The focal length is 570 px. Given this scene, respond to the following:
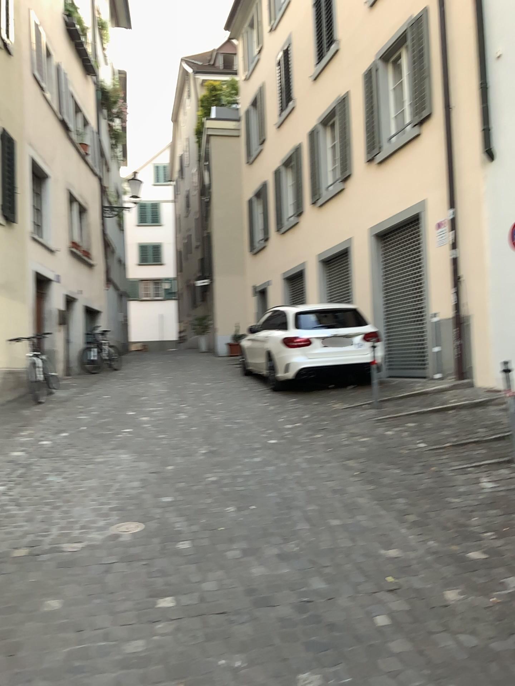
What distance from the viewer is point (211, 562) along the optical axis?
9.87ft

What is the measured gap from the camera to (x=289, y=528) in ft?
11.4

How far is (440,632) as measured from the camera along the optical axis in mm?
2359

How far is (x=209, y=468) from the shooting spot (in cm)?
472

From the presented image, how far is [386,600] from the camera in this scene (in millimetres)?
2609

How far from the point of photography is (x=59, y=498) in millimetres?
4004

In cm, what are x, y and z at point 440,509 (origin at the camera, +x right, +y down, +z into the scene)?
(119, 110, 375)

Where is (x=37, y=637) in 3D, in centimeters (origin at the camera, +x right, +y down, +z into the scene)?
(-91, 122, 236)

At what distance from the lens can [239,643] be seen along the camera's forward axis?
2.30 meters

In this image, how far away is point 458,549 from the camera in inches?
124

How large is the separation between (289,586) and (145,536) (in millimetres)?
1021

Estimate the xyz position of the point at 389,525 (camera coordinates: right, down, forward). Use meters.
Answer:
(0.79, 1.12, 3.49)

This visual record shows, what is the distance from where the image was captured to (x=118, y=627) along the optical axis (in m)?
2.43

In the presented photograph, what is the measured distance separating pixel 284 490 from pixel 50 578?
1.80 meters
